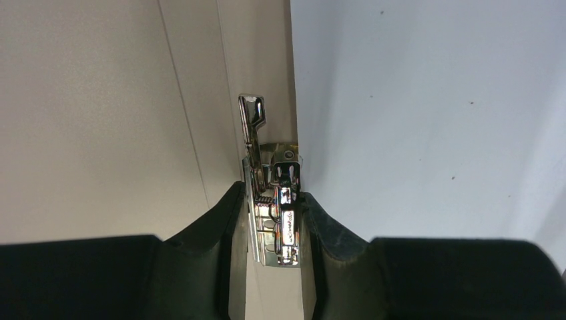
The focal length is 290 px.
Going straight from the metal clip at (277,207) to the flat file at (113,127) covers 0.087m.
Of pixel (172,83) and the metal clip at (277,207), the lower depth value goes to pixel (172,83).
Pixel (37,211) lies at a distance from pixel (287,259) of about 0.138m.
